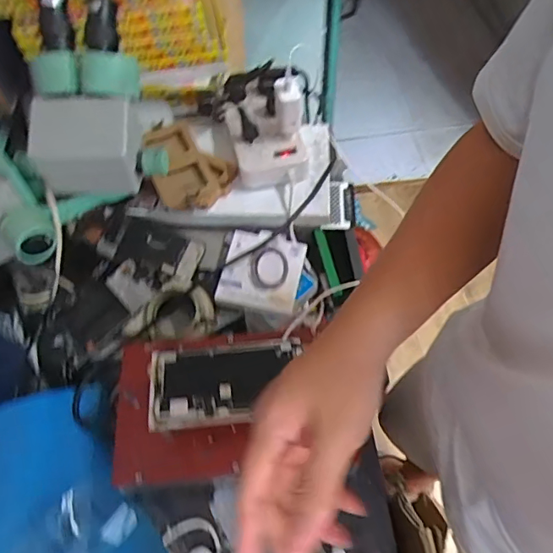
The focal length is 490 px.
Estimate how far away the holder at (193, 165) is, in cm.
72.8
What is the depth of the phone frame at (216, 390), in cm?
49.9
